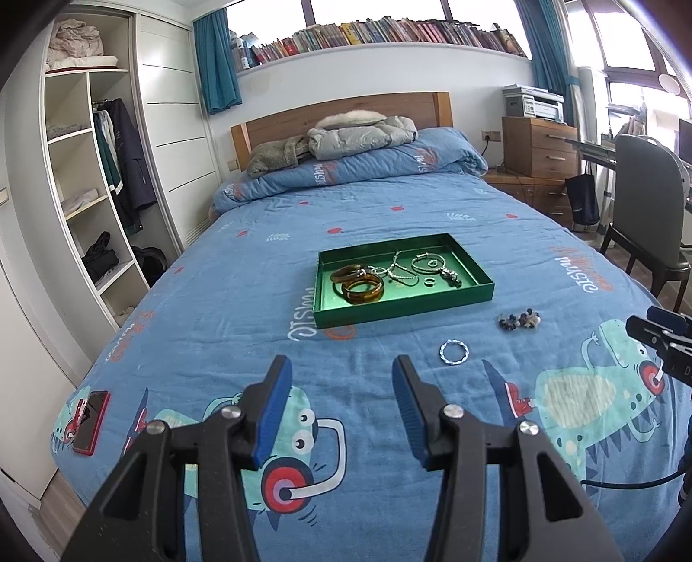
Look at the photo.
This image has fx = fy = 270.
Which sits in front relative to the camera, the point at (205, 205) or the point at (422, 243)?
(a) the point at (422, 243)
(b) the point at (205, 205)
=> a
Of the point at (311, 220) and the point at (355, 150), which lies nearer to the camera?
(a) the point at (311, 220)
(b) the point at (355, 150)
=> a
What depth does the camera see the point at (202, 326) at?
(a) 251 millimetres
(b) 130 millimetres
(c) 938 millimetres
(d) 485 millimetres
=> d
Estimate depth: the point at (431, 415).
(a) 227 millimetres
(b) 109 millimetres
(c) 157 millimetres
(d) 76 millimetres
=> d
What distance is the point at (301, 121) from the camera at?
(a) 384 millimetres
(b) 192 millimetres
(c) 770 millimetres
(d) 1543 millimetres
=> d
